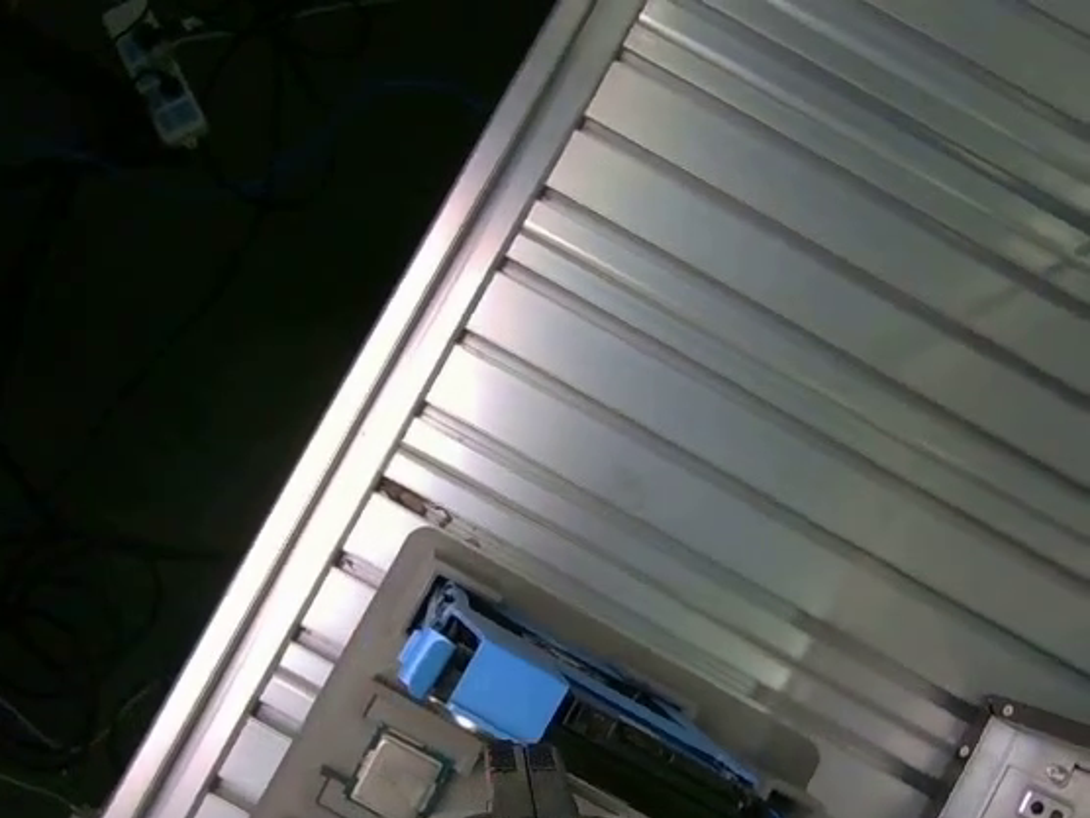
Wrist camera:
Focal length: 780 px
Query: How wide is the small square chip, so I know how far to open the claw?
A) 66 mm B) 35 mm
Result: B) 35 mm
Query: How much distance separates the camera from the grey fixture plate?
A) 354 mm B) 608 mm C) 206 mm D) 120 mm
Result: A) 354 mm
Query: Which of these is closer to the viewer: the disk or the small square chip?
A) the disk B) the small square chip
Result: A) the disk
